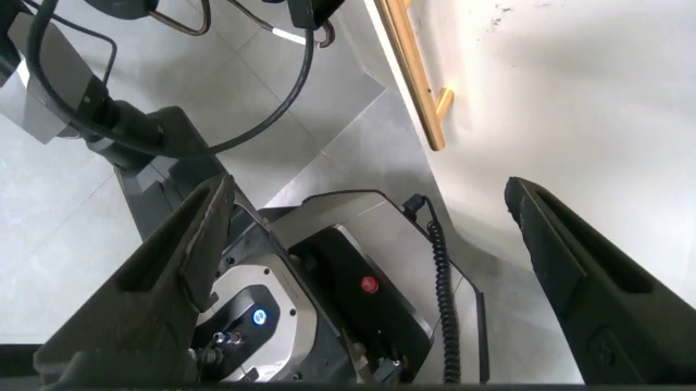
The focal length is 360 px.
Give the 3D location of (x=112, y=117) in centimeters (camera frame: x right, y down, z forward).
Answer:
(-30.5, -10.3, 45.6)

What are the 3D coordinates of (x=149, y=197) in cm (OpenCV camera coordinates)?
(-27.8, 0.0, 49.5)

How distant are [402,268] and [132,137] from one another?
1.475 ft

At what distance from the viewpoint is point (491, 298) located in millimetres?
729

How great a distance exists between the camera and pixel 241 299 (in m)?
0.421

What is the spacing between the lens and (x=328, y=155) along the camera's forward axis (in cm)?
100.2

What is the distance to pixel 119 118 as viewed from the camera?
461 mm

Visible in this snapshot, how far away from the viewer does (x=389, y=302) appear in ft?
1.883

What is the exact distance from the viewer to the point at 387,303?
57.5cm

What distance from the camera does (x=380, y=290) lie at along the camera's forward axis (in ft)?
1.913

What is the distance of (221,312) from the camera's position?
418 mm

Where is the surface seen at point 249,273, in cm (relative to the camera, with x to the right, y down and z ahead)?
(-12.0, 9.3, 43.1)

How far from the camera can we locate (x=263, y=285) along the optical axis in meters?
0.419
